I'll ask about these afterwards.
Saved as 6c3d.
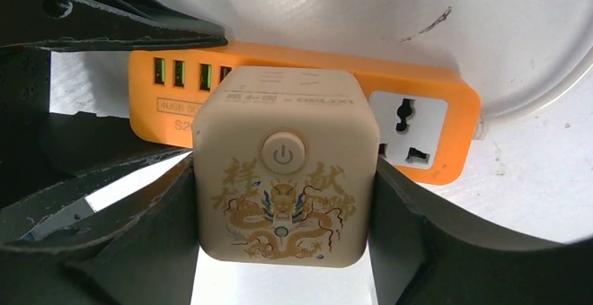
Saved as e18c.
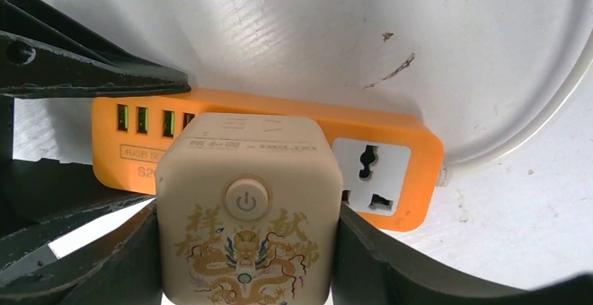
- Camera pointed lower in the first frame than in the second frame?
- yes
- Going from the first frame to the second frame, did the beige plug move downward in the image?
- yes
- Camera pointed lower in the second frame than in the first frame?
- no
